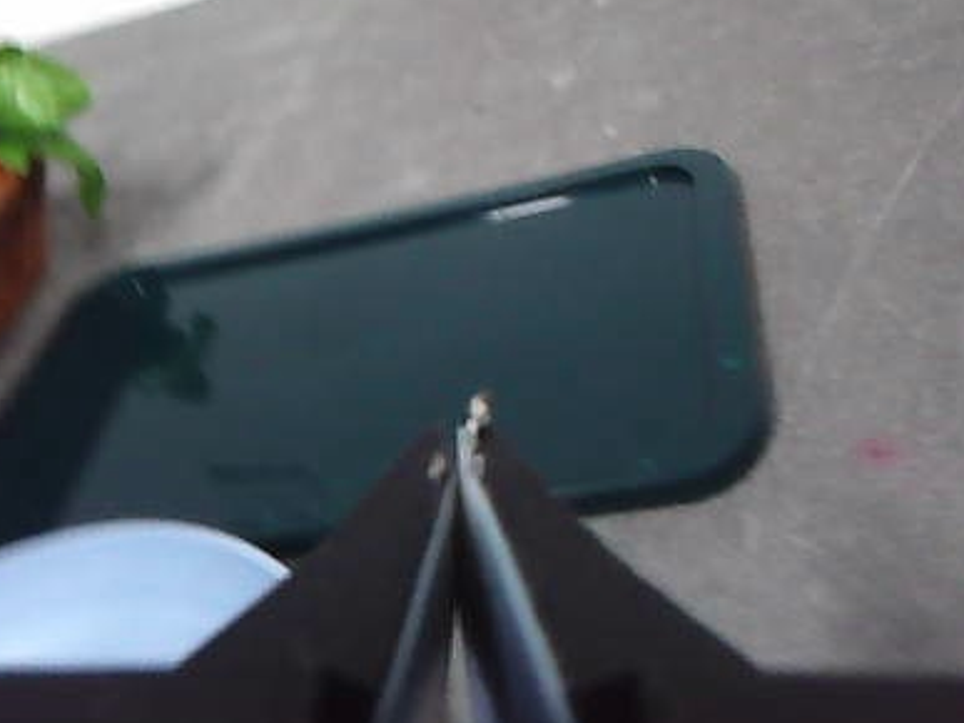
Estimate the straight-line distance from the gripper tips to the blue plate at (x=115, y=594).
(A) 21 cm (B) 10 cm (C) 5 cm (D) 43 cm
Answer:
(A) 21 cm
left or right to line up w/ the dark green tray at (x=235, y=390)?
(A) left (B) right
Answer:
(A) left
Determine if the end effector, advanced 18 cm along its pointing direction, would still be short of the dark green tray.
(A) Yes (B) No
Answer:
(A) Yes
